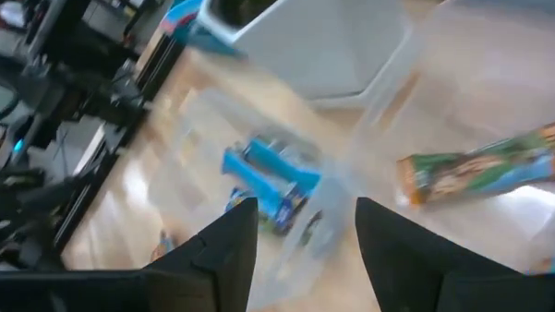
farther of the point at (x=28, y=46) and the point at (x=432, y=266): The point at (x=28, y=46)
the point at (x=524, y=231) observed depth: 18.7 centimetres
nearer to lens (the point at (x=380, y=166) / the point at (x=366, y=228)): The point at (x=366, y=228)
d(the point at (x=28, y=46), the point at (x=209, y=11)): 86.0 centimetres
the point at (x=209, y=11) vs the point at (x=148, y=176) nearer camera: The point at (x=209, y=11)
